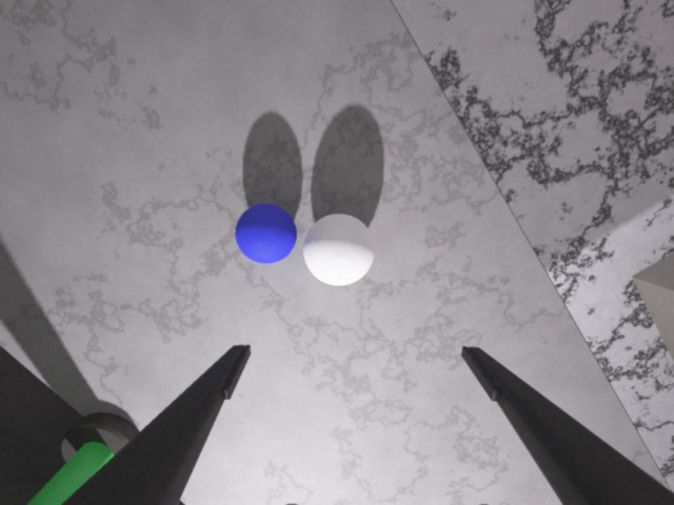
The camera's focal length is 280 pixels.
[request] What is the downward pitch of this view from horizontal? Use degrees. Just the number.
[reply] 75
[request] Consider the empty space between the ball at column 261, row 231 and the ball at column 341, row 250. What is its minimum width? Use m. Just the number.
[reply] 0.008
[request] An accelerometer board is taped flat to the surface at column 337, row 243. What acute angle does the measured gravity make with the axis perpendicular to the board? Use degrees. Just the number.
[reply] 23
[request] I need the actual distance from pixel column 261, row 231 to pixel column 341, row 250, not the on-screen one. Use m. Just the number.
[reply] 0.070
